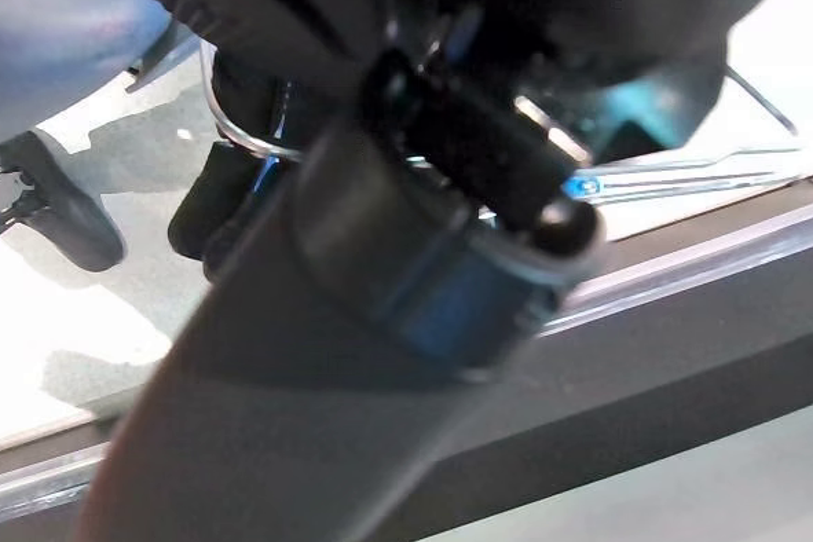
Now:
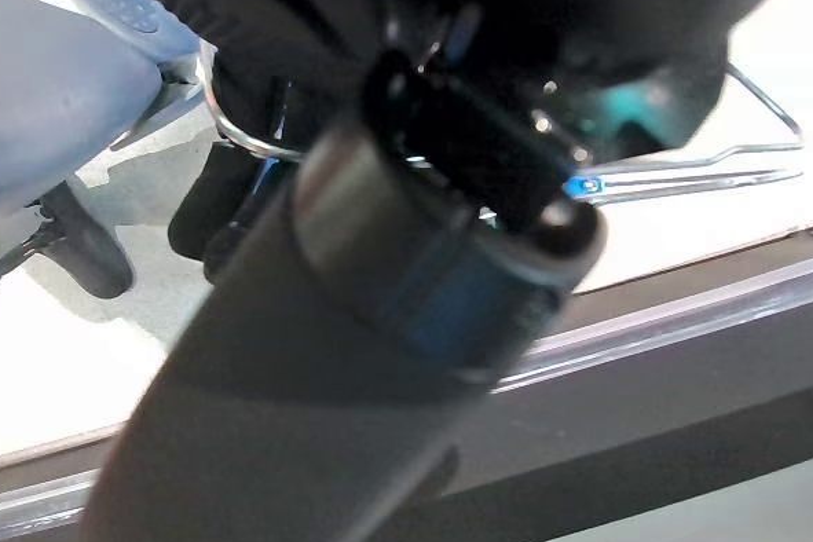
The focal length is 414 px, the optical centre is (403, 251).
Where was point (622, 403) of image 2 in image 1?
[628, 355]
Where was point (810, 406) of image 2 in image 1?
[812, 352]
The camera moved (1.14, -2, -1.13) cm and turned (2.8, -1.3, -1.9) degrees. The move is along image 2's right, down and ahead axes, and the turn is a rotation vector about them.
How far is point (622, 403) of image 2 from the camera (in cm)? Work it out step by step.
Match in image 1: (628, 355)
Lens distortion: small
With the camera's turn undone = (628, 355) rotated by (-2.8, 1.3, 1.9) degrees = (640, 386)
Shift in x = 640 - 622 = 18 px
Pixels from centre = 640 - 403 = 237 px
Depth = (focal length · move right - pixels from centre · move ahead) / shift = (414 · 1.14 - 237 · (-1.13)) / 18 = (471.96 - (-267.81)) / 18 = 739.77 / 18 = 41.1 cm
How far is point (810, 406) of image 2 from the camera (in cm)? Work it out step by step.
Match in image 1: (812, 352)
Lens distortion: small
With the camera's turn undone = (812, 352) rotated by (-2.8, 1.3, 1.9) degrees = (833, 391)
Shift in x = 833 - 810 = 23 px
Pixels from centre = 833 - 403 = 430 px
Depth = (focal length · move right - pixels from centre · move ahead) / shift = (414 · 1.14 - 430 · (-1.13)) / 23 = (471.96 - (-485.9)) / 23 = 957.86 / 23 = 41.6 cm
